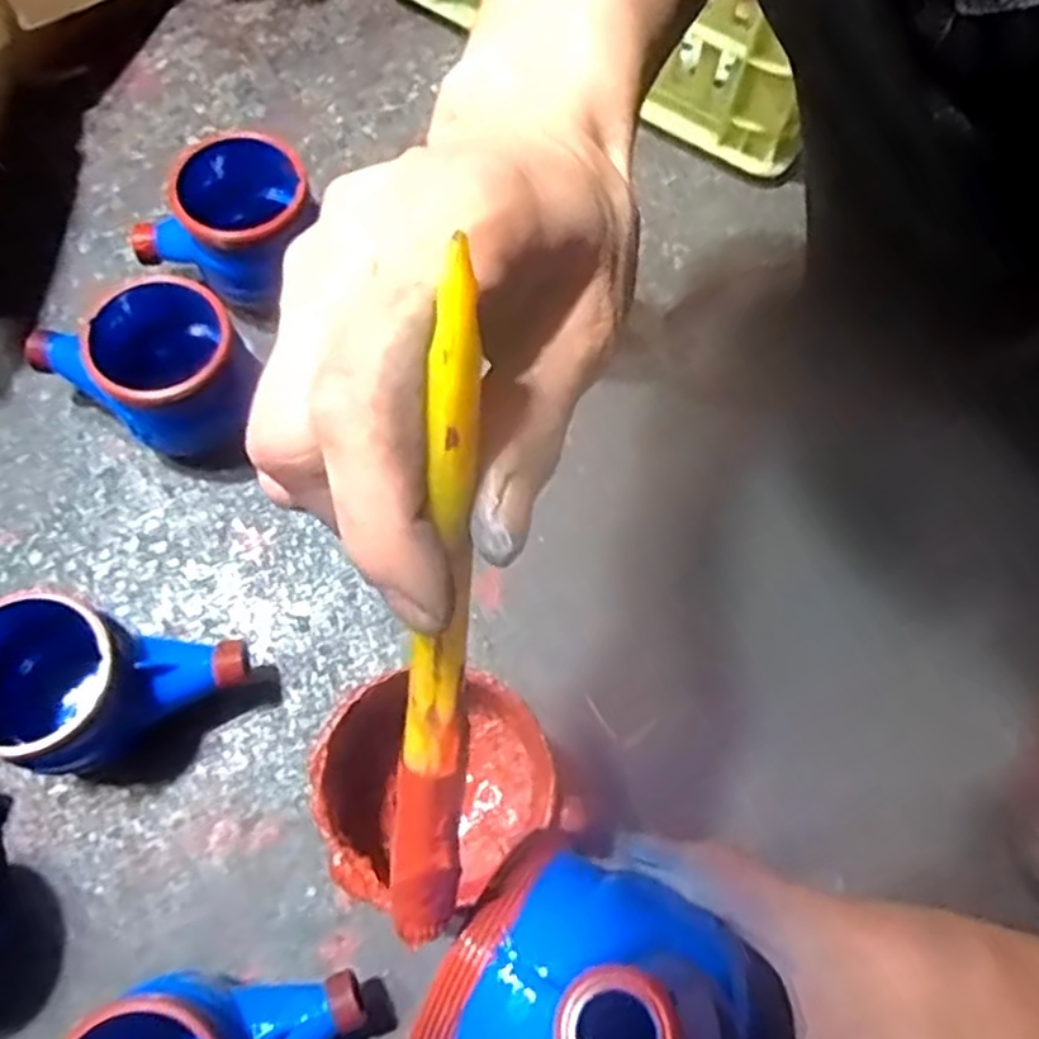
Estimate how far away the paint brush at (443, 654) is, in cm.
17.9
